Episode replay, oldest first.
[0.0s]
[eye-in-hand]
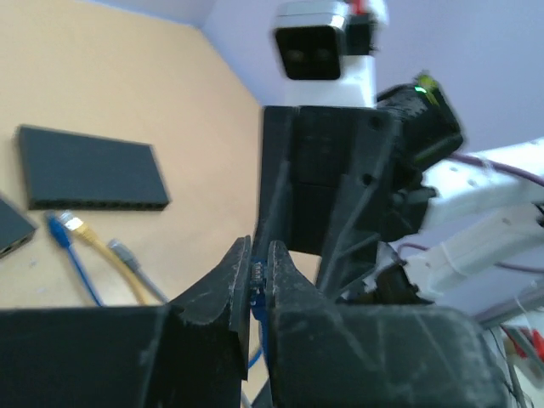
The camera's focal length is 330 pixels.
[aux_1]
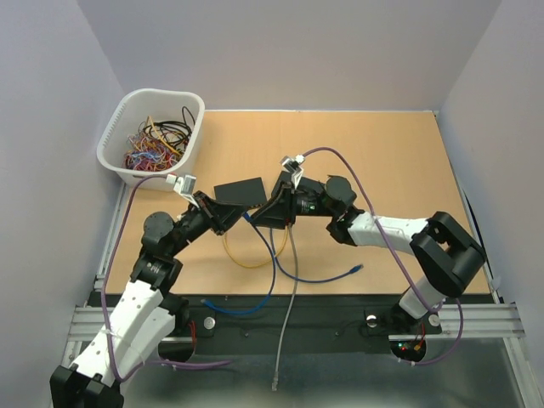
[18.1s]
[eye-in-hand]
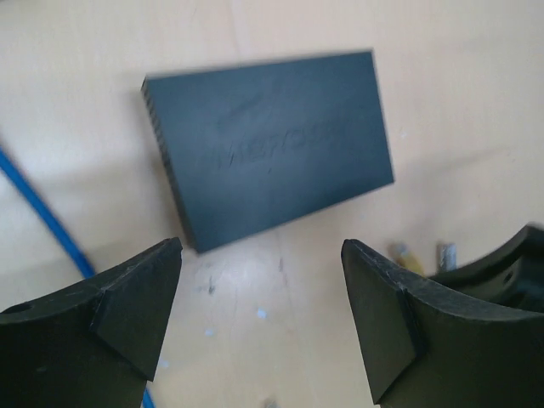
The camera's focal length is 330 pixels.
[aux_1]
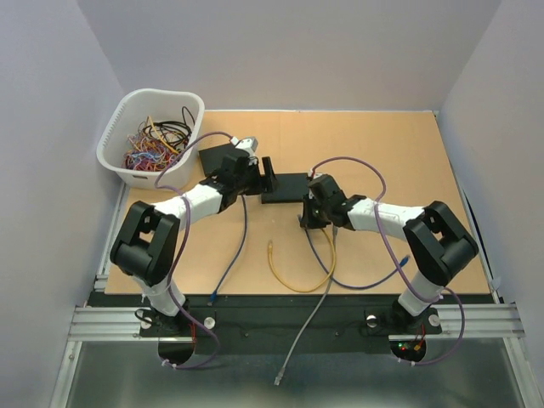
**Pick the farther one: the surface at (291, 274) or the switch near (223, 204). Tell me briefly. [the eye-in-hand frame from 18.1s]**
Looks like the surface at (291, 274).

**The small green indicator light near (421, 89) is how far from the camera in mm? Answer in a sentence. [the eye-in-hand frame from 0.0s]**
It's about 255 mm away.

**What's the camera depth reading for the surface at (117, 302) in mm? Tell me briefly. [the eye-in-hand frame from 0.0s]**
Depth: 347 mm.

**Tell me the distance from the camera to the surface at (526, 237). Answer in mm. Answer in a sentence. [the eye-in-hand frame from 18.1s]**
I'd say 188 mm.

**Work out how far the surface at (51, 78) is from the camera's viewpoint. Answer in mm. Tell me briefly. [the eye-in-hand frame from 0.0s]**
Depth: 453 mm.

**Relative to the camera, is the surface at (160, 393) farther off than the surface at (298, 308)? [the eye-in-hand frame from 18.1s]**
Nope

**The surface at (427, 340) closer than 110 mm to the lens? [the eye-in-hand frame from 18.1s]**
Yep

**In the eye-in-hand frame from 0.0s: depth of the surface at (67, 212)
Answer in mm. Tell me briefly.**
Around 359 mm.

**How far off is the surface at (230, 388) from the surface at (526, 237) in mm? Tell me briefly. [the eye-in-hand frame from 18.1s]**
Somewhere around 210 mm.

